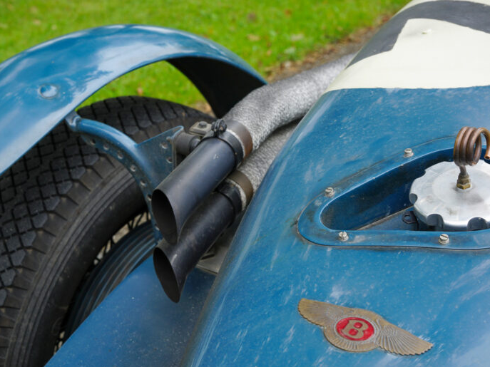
Operator: Which is the more faraway one, the blue front fender at [39, 106] or the chrome fuel filler cap at [466, 187]?
Robot: the blue front fender
Operator: From where the camera sits, does the copper coiled wire at [471, 146] lie nearer than the silver insulated exhaust wrap at [236, 142]? (Y/N)
Robot: Y
Operator: Camera distance of the bentley winged badge at [361, 328] in m?
Robot: 1.10 metres
Operator: Please report the distance between the lens and the black exhaust pipe at [198, 177]. [m]
Robot: 1.35 metres
Operator: Please identify which of point [483, 352] and point [233, 134] is nearest the camera.
Robot: point [483, 352]
Operator: how far between the bentley winged badge at [361, 328] and the blue front fender at [39, 106]
[m]
Robot: 0.75 metres
